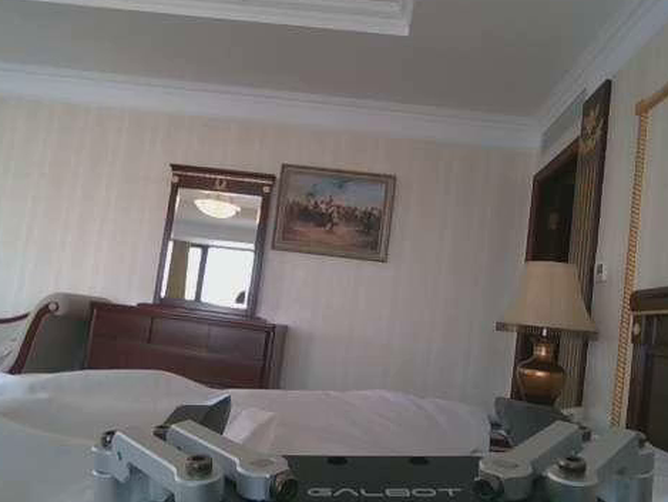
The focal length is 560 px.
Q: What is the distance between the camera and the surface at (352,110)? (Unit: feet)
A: around 12.9 feet
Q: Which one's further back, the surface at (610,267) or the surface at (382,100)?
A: the surface at (382,100)
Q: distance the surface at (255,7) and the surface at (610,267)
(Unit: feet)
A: around 7.2 feet
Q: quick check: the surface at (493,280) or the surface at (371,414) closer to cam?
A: the surface at (371,414)
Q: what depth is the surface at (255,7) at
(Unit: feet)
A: around 9.8 feet
